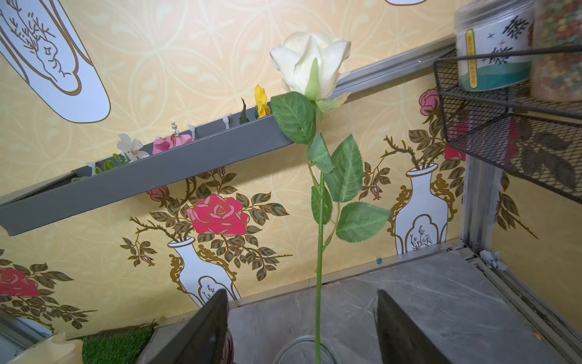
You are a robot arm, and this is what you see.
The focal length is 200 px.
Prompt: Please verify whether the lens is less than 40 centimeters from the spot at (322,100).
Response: yes

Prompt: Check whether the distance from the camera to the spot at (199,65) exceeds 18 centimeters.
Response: yes

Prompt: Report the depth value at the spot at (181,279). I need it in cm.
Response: 52.2 centimeters

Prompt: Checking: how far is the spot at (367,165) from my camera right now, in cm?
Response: 42.4 centimeters

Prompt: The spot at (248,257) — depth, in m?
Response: 0.505 meters

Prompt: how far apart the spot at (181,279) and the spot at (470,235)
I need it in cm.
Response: 71.9 centimeters

